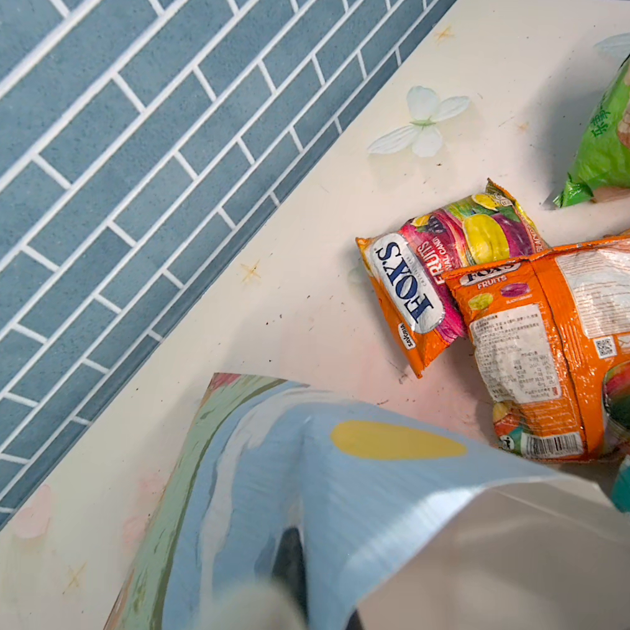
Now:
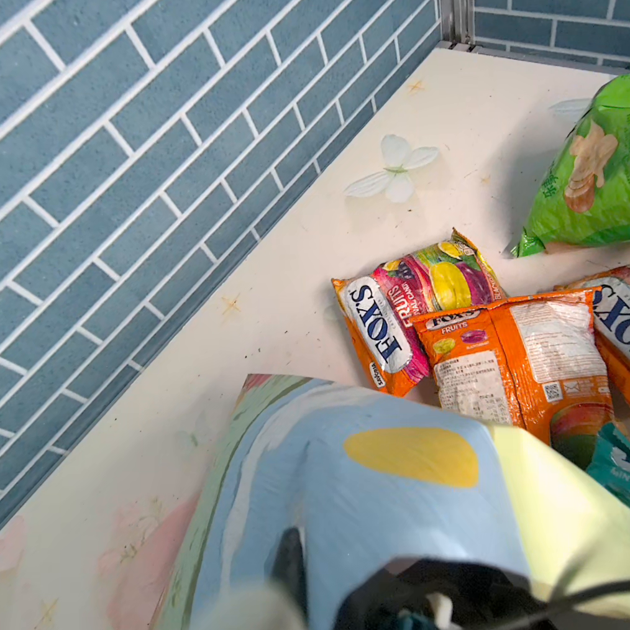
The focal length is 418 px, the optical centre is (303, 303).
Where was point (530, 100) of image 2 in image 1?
[573, 39]
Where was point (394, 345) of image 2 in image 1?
[425, 303]
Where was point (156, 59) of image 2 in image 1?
[164, 5]
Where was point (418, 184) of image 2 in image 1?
[447, 137]
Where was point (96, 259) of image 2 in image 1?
[111, 223]
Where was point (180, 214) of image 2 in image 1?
[196, 176]
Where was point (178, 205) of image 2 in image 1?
[193, 167]
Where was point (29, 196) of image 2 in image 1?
[39, 154]
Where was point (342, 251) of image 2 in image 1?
[366, 210]
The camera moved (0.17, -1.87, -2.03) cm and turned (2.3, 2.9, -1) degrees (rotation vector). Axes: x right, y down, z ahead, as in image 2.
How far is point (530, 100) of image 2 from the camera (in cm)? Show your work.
In image 1: (573, 39)
Lens distortion: small, but non-square pixels can throw off triangulation
Depth by eye: about 49.7 cm
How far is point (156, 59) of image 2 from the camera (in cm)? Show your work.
In image 1: (164, 5)
Lens distortion: small, but non-square pixels can throw off triangulation
Depth by eye: about 37.8 cm
